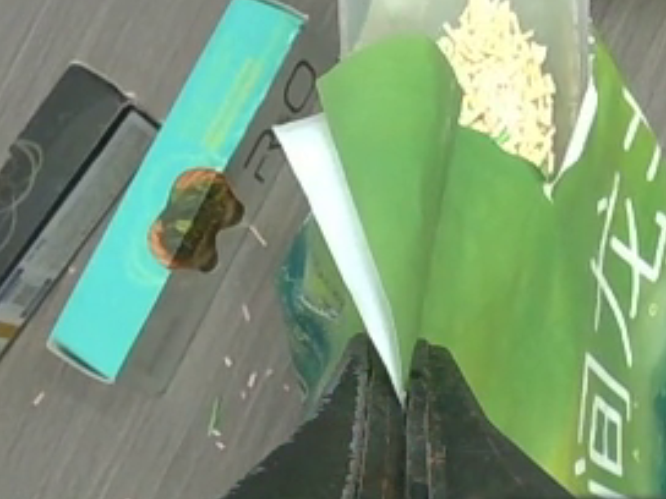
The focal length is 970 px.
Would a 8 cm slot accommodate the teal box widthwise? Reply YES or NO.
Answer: YES.
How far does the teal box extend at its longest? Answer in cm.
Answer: About 18.7 cm.
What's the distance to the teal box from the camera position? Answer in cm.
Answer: About 43.2 cm.
